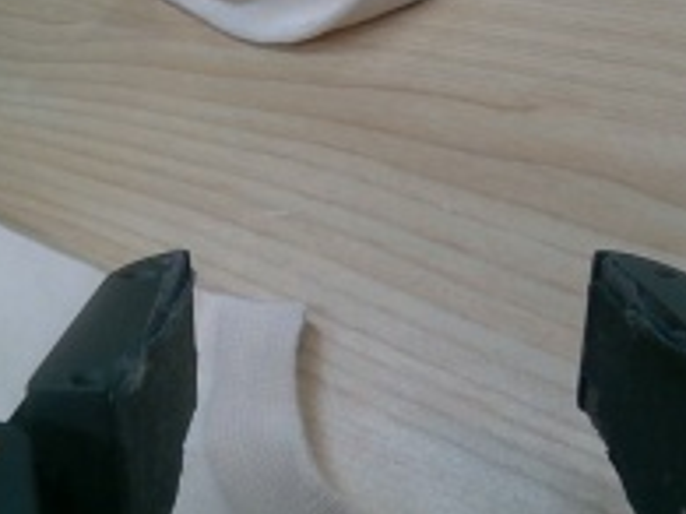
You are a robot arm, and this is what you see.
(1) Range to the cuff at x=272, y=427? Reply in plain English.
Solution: I'd estimate 14.2 cm.
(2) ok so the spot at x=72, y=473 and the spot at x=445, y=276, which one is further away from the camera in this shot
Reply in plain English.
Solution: Probably the spot at x=445, y=276.
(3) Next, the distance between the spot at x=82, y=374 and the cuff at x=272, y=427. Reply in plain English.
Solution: That's roughly 7.7 cm.
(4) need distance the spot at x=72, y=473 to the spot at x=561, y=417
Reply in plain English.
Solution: Around 9.4 cm.
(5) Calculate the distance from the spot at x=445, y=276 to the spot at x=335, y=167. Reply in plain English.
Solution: I get 4.3 cm.
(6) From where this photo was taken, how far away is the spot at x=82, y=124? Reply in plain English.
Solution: Roughly 21.9 cm.
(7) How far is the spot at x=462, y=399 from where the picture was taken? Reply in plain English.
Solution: That's 14.2 cm.
